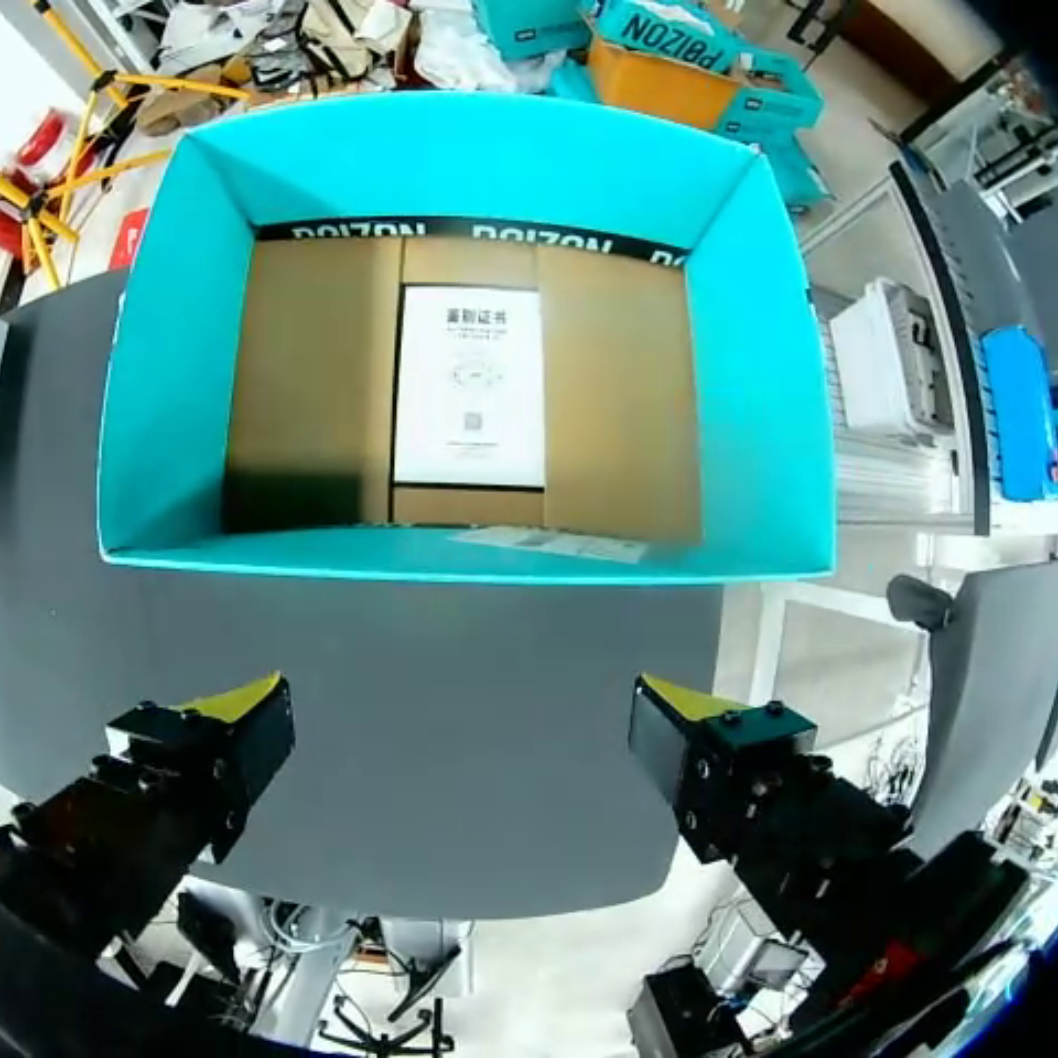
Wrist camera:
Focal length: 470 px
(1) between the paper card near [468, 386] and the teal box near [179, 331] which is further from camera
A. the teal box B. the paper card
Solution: B
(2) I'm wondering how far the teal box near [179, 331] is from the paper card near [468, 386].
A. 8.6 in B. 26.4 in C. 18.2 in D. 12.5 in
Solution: A
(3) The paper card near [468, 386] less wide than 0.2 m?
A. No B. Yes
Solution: B
